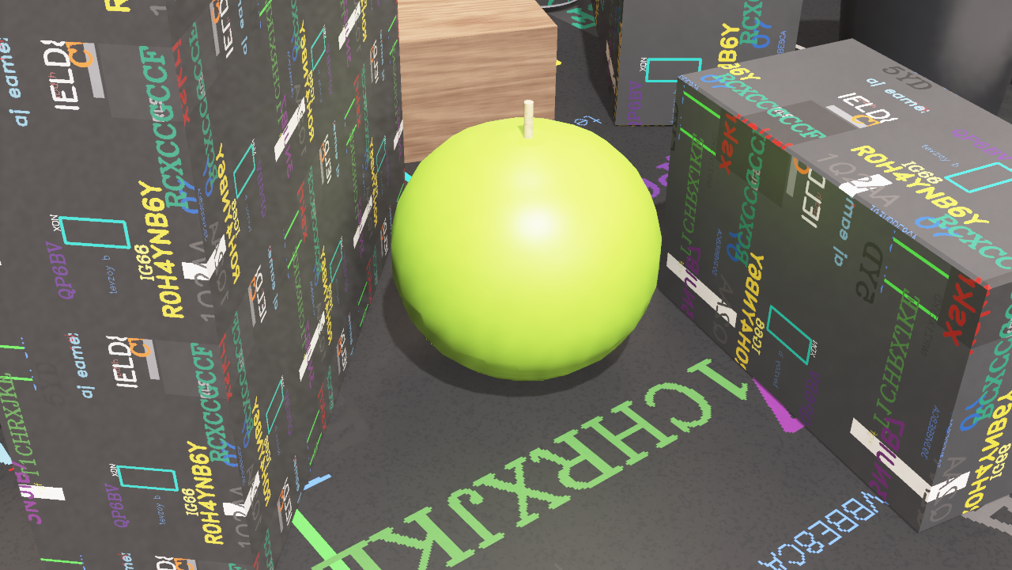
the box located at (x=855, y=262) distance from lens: 295 millimeters
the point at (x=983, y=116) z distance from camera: 325 millimeters
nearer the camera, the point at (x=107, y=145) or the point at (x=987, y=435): The point at (x=107, y=145)
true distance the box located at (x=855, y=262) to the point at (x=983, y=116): 66 millimeters
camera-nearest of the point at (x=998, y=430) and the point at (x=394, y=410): The point at (x=998, y=430)
